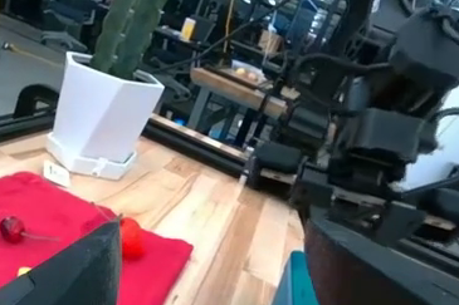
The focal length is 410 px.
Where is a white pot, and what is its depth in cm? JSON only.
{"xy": [107, 104], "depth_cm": 51.8}
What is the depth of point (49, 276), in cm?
7.3
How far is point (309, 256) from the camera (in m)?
0.104
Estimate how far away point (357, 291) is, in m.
0.080
